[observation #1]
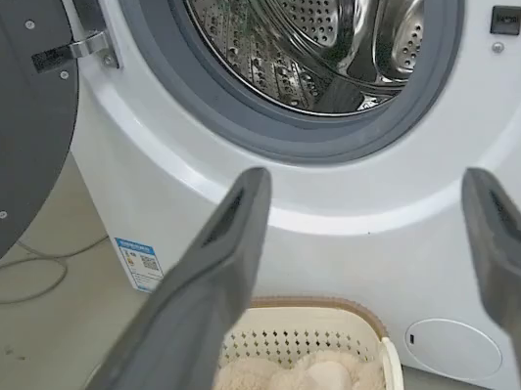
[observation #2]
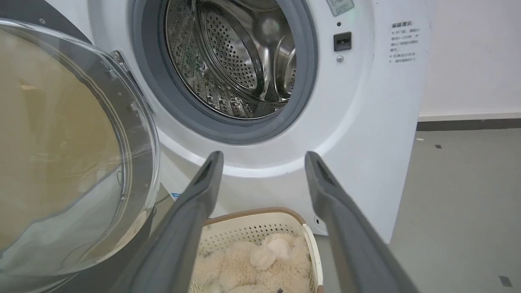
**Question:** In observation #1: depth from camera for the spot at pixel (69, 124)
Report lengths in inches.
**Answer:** 21.1 inches

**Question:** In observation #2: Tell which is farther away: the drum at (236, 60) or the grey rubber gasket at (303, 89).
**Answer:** the drum

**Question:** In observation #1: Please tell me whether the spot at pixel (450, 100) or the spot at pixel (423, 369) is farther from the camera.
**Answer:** the spot at pixel (423, 369)

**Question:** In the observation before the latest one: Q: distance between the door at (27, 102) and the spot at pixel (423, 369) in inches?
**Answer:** 21.1 inches

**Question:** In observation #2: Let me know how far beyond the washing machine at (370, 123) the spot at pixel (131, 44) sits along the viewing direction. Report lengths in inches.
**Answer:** 2.6 inches

